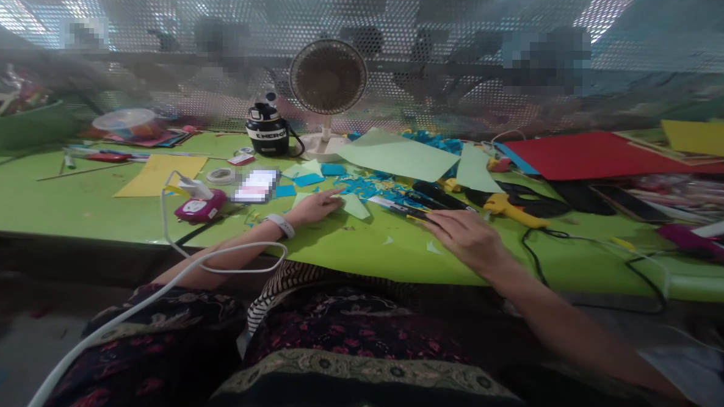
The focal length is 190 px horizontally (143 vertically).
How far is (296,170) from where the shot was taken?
0.512 meters

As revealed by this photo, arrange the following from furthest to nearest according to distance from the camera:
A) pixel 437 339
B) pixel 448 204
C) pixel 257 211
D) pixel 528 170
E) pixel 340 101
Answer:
1. pixel 528 170
2. pixel 340 101
3. pixel 448 204
4. pixel 257 211
5. pixel 437 339

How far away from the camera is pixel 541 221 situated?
0.446 m

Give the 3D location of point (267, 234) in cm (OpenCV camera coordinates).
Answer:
(-15.1, 6.6, 28.2)

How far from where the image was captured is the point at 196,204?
32.4 cm

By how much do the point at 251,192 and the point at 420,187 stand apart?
39.3 cm

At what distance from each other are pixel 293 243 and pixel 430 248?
24.8 centimetres

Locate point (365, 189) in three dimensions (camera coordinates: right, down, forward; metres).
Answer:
(0.005, -0.047, 0.490)

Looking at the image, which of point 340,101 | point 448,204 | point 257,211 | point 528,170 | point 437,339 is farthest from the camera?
point 528,170

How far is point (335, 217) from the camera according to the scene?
1.292 ft

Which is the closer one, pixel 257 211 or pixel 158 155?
pixel 257 211

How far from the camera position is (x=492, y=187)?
1.757ft

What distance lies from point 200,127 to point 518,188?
1081 mm

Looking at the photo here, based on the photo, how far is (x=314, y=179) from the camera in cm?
49.5

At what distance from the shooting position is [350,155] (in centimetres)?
57.3

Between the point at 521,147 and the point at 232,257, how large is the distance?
915mm

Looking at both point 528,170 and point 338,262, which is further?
point 528,170

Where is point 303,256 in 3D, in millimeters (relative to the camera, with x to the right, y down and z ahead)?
(-101, 120, 311)

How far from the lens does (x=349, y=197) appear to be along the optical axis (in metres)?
0.419

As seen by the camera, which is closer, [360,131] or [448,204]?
[448,204]

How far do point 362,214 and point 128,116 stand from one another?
83.0 centimetres

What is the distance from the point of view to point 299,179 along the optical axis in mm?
486

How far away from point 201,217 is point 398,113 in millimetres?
1029
